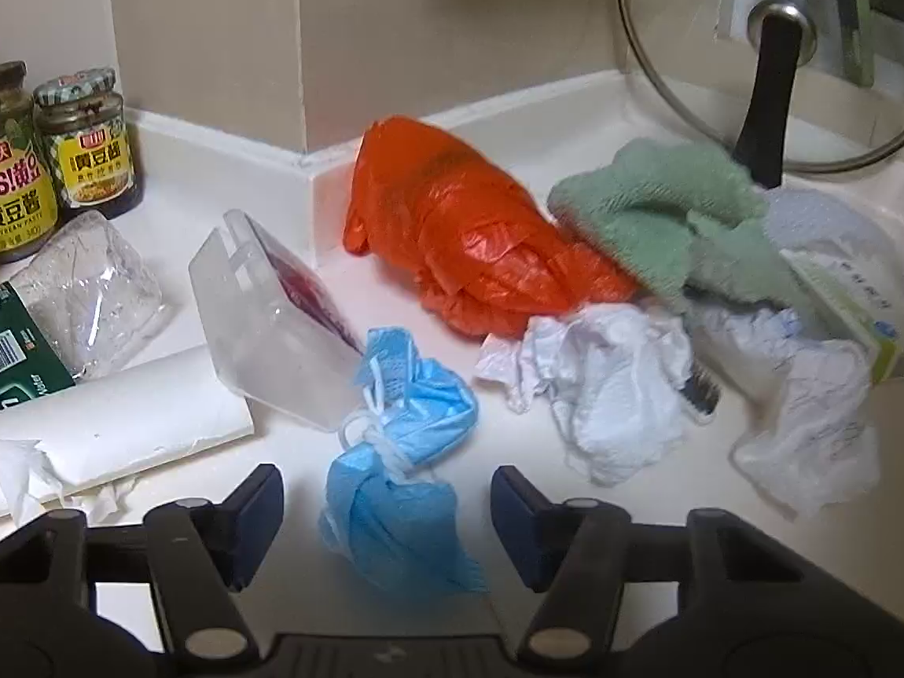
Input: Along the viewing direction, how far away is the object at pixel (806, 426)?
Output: 17.5 centimeters
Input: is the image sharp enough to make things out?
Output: It's a bit soft and grainy, but the main objects are still easy to make out.
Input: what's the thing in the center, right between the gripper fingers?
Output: It looks like a crumpled blue disposable face mask with its white straps wrapped around it.
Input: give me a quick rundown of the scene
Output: A cluttered pale countertop in a corner, seen over a dark two-sided gripper. There are jars and packaging on the left, crumpled items and an orange-red bag around the middle, and a green cloth with wads of white tissue on the right. A metal hose runs along the wall at the upper right.
